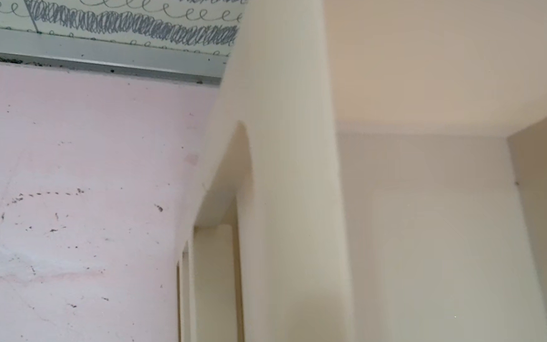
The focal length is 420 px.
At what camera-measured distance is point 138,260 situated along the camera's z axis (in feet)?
1.028

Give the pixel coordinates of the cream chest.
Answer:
(293,163)

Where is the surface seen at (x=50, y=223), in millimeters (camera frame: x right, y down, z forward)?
(-170, 38, 303)

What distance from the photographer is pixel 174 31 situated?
14.50 inches

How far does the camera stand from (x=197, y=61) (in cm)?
38.7

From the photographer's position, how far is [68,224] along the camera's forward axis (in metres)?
0.306

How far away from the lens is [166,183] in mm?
337

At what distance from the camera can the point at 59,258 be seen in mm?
297

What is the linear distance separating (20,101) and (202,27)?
15.9cm

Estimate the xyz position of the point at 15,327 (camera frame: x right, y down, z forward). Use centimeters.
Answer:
(-18.4, 10.4, 27.6)

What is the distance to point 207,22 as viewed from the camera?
1.177 ft

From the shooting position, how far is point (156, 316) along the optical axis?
0.305 metres
